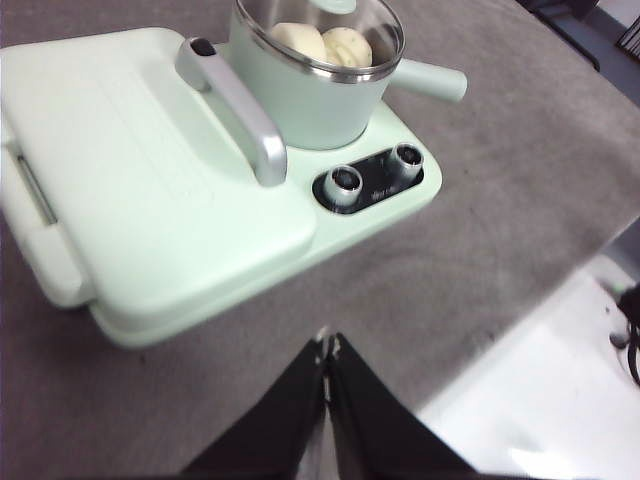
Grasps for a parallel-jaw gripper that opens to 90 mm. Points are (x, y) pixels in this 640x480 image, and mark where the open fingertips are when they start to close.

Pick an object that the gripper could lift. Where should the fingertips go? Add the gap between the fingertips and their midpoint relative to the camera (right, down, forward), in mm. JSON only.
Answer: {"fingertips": [[209, 138], [285, 137]], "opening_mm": 61, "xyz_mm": [-63, -81, 360]}

